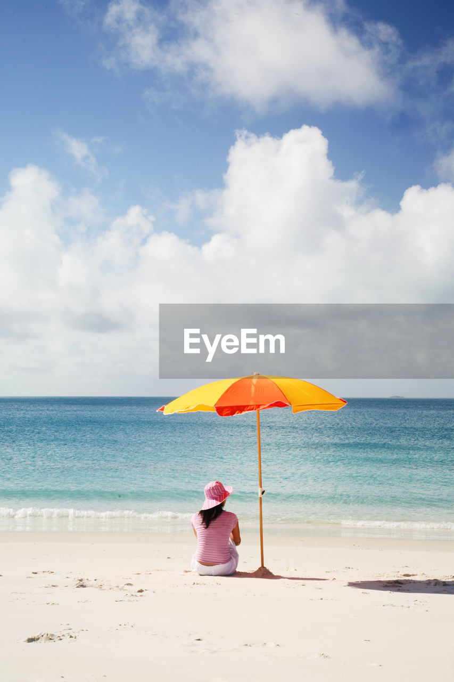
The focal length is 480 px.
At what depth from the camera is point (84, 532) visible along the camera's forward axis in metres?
11.7

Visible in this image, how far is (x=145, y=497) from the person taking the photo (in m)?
16.8

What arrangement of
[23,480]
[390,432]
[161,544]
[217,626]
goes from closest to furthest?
1. [217,626]
2. [161,544]
3. [23,480]
4. [390,432]

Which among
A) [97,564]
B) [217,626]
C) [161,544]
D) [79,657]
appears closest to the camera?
[79,657]

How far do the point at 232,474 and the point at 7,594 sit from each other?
55.0 feet

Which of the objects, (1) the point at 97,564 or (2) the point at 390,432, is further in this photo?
(2) the point at 390,432

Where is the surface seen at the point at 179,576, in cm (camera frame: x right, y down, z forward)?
(-68, 332, 683)

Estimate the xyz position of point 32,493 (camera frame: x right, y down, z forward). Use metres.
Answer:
(-6.90, 5.40, 17.11)

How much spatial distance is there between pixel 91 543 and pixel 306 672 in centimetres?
800

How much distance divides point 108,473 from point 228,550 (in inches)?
632

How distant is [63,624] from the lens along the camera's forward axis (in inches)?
173

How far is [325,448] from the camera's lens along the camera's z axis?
3167cm

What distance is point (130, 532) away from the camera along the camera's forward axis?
1190 cm

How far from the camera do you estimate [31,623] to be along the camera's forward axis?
441cm

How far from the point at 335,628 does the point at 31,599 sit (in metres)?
3.37

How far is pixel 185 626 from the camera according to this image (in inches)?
175

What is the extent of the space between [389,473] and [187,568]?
16436mm

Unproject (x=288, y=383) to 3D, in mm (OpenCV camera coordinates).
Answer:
(807, 565, 6371)

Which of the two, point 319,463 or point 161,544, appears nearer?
point 161,544

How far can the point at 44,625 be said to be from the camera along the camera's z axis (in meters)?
4.36

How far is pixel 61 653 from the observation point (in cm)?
365

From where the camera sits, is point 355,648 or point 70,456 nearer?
point 355,648

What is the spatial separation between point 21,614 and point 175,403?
110 inches
